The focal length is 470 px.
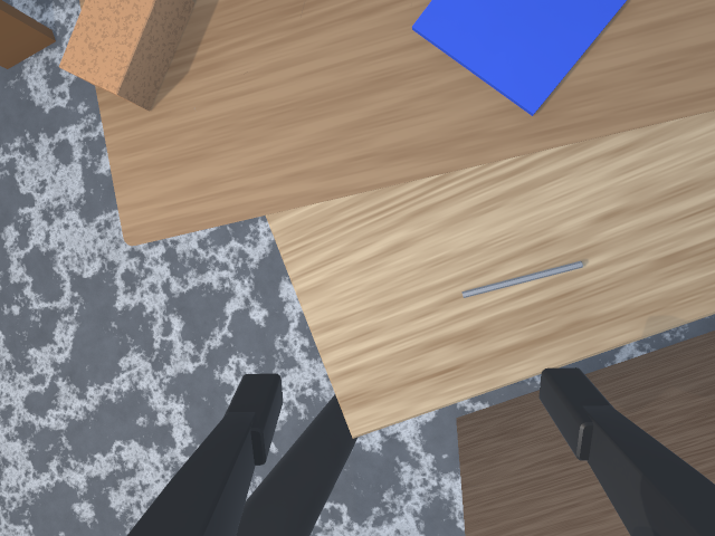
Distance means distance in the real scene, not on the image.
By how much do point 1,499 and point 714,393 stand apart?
1.87 m

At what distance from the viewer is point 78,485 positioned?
136.8cm

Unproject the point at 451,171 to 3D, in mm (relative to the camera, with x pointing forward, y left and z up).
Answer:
(322, -65, 67)

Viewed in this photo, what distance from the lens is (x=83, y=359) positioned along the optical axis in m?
1.36

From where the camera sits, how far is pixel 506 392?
114.3 cm

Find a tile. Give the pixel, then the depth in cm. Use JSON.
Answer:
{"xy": [516, 40], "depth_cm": 30.9}

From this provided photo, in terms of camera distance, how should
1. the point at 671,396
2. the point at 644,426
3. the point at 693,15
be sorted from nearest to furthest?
the point at 693,15
the point at 644,426
the point at 671,396

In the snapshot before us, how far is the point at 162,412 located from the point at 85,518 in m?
0.41

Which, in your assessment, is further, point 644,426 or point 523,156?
point 644,426

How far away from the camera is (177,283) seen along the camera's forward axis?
4.276ft

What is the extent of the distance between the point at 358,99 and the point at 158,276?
1140mm

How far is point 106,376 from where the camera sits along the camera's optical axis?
4.420 ft

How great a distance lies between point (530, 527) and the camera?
0.62 m

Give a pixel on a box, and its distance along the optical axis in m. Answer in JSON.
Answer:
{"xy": [126, 45], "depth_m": 0.325}

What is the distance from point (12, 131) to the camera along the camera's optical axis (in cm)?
139.8

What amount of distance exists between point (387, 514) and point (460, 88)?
3.815ft

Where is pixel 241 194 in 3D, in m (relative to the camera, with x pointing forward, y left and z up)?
(0.351, 0.087, 0.055)

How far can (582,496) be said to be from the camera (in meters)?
0.64

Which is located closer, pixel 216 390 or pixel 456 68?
pixel 456 68
